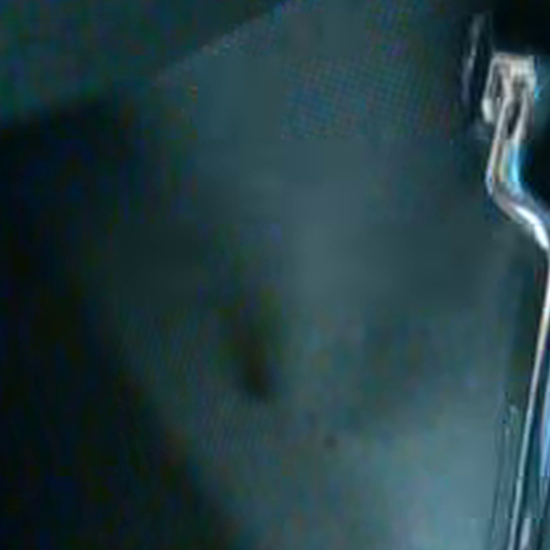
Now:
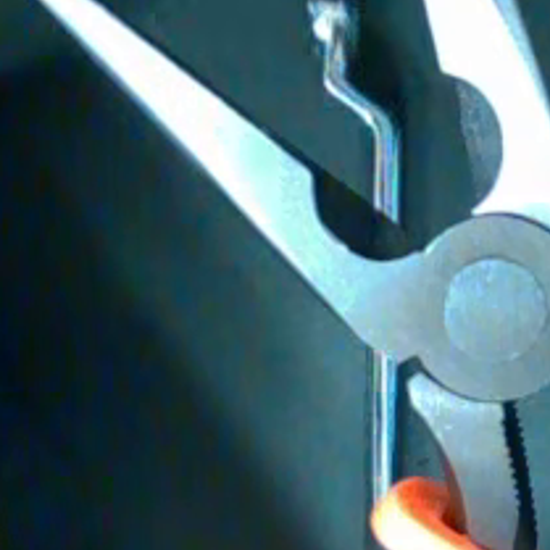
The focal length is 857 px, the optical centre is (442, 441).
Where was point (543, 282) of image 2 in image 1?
moved
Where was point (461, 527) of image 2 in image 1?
moved
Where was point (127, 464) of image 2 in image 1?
out of view
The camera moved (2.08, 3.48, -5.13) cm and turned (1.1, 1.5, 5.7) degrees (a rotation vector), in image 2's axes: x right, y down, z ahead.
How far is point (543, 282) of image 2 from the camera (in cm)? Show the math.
Same point in image 1: it moved, so can't triangulate
Estimated depth ≈ 8.1 cm
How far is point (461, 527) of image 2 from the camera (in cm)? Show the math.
Same point in image 1: it moved, so can't triangulate
Estimated depth ≈ 8.2 cm
